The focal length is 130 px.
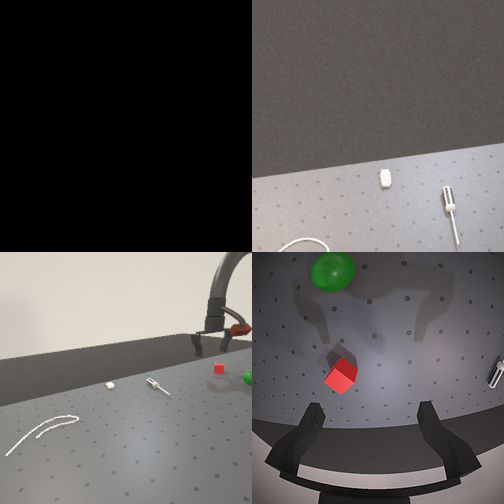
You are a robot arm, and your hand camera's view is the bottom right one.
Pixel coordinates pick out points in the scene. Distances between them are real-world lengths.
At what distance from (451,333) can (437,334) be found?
0.021 metres

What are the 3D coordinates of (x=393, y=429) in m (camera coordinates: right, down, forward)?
(0.189, 0.652, 1.525)

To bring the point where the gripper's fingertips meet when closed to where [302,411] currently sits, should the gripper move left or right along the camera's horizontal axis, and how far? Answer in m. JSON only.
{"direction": "left", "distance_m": 0.160}

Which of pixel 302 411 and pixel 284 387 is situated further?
pixel 302 411

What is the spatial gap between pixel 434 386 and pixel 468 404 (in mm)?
119

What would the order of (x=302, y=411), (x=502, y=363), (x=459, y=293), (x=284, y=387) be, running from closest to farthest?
(x=459, y=293) → (x=502, y=363) → (x=284, y=387) → (x=302, y=411)

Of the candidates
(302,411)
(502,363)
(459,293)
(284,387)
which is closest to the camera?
(459,293)

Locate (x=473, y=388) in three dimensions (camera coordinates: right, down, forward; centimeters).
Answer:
(18.1, 2.0, 19.6)

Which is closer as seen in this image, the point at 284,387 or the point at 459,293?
the point at 459,293

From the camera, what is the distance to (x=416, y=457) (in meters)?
2.296

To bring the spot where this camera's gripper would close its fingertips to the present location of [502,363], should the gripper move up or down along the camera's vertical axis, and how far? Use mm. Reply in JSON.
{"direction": "up", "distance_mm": 58}

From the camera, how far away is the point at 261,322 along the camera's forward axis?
13.0 cm

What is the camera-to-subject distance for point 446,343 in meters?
0.150

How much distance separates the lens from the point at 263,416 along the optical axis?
0.298m

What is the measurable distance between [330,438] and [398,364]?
2029 mm

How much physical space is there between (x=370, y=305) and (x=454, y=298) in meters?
0.100

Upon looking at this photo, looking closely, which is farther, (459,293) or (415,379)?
(415,379)

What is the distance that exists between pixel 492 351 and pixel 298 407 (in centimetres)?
38.5

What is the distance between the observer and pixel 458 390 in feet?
0.657

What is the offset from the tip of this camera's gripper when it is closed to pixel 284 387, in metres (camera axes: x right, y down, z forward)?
(-0.176, -0.014, 0.086)

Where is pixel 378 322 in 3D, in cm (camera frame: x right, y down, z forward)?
(0.0, -6.3, 14.0)

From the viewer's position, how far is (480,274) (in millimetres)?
85

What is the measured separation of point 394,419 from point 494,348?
0.232 m

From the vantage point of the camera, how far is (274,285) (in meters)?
0.100

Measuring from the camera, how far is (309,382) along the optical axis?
0.644ft

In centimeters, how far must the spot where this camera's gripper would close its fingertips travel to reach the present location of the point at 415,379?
9.7

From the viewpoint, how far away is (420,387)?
196mm
